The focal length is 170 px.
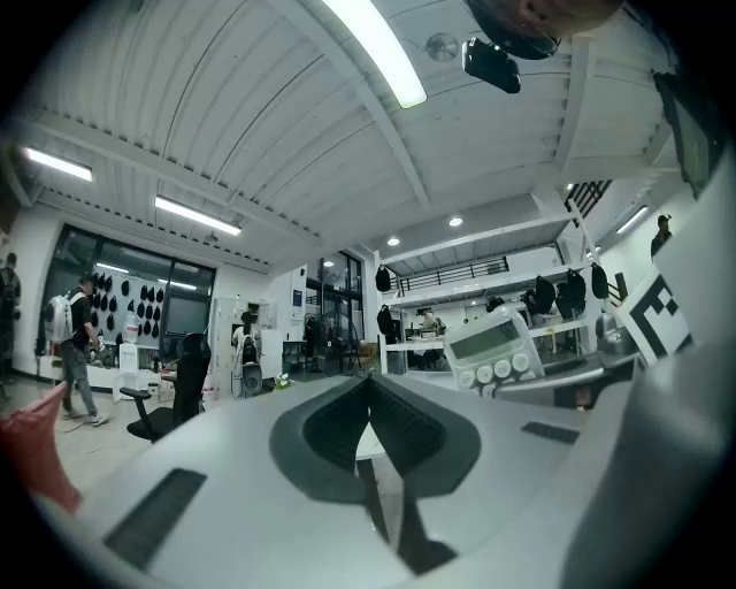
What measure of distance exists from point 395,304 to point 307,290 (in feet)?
14.139

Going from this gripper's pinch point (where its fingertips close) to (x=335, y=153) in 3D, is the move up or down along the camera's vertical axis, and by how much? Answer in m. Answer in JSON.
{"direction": "up", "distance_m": 1.472}

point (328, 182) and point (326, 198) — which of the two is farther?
point (326, 198)

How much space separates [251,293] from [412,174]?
3.888m

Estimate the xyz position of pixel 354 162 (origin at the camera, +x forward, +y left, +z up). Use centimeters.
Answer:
(162.7, 13.8, 140.1)

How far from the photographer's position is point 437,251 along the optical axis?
155.8cm

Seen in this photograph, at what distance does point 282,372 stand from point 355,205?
3.547 m

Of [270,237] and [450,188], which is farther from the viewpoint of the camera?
[270,237]

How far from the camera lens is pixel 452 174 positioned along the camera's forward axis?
173.9cm

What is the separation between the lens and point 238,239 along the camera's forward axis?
2761 mm

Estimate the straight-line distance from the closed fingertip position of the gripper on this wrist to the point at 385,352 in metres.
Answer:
1.510

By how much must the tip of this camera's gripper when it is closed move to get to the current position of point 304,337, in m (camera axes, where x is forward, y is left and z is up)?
(4.397, 1.746, -1.222)

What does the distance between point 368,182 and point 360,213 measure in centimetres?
60.1

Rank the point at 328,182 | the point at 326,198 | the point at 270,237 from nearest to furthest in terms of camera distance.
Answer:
the point at 328,182
the point at 326,198
the point at 270,237

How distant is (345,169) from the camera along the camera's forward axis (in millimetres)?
1712

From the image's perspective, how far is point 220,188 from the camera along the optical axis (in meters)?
1.521

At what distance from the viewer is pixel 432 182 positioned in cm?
188.4

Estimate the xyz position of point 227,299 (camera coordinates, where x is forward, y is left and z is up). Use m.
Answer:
(2.738, 2.644, -0.158)

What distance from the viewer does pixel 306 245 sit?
3200 mm

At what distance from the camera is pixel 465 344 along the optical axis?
0.554ft

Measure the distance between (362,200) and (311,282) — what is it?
381.0 cm

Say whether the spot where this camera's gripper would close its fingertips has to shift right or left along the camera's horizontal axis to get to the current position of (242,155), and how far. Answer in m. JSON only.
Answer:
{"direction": "left", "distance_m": 1.309}

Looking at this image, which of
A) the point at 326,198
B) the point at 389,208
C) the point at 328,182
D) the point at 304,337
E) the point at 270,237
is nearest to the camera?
the point at 328,182

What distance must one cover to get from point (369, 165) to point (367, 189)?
0.371 meters

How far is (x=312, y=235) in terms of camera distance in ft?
9.394

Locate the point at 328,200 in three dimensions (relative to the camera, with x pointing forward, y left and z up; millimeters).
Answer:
(2173, 534, 1238)

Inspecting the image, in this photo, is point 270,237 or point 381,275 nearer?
point 381,275
